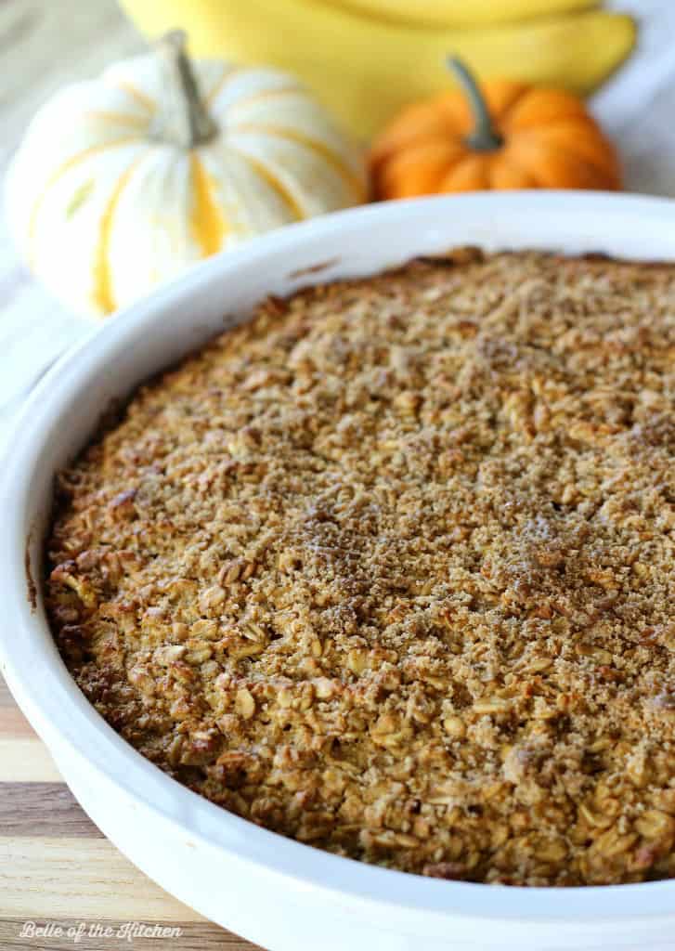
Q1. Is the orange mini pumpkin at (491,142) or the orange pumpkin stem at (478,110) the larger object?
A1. the orange mini pumpkin

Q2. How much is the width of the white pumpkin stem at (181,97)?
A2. around 0.011 metres

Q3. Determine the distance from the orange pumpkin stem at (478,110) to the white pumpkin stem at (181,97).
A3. around 0.096 metres

